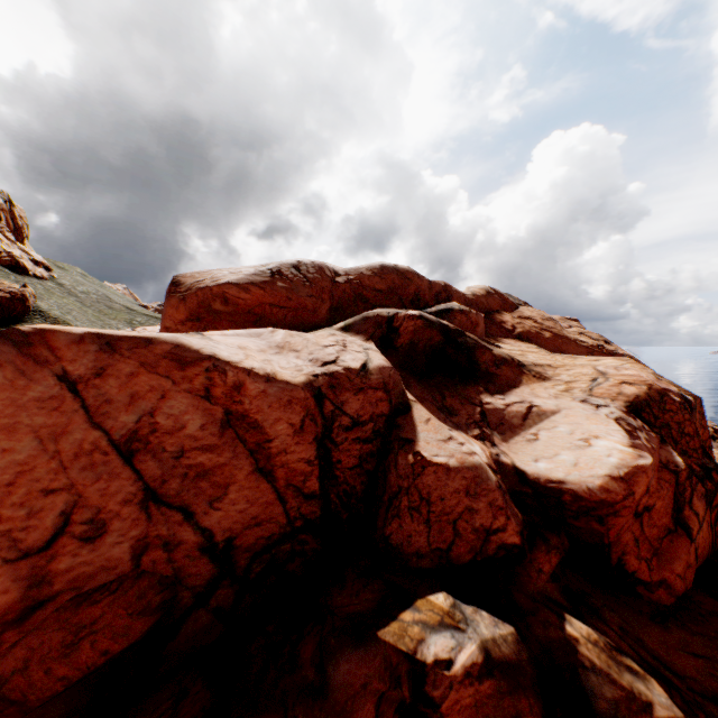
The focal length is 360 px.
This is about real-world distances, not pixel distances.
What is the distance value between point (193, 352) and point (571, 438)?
53.2 feet

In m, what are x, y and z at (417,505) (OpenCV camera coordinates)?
(2.20, 5.46, 13.40)

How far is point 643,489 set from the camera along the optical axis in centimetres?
1358

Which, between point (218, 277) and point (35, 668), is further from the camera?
point (218, 277)

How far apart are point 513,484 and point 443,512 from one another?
12.3 feet

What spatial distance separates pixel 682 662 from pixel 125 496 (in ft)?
61.2

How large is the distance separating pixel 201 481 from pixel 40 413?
5.19 meters

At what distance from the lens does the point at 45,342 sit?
11.3 metres

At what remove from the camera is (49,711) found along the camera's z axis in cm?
959

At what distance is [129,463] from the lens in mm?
11766

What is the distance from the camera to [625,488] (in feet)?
43.0

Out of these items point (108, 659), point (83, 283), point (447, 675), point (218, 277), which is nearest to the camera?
point (447, 675)

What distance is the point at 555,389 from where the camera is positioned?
20.1 m

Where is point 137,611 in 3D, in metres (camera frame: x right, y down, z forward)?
(-6.70, 7.65, 10.85)

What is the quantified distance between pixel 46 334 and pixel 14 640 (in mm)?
8432

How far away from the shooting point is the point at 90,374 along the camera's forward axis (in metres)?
11.8

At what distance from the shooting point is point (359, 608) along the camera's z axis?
441 inches

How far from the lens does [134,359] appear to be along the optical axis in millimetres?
12695

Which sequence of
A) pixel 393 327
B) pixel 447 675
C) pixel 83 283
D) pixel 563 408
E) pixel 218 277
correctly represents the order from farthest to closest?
pixel 83 283
pixel 218 277
pixel 393 327
pixel 563 408
pixel 447 675

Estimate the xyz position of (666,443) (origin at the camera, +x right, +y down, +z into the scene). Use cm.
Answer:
(1435, 395, 1673)

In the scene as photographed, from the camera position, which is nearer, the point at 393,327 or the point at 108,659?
the point at 108,659

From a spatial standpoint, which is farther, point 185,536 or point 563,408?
point 563,408

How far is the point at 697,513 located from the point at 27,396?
25.4 m
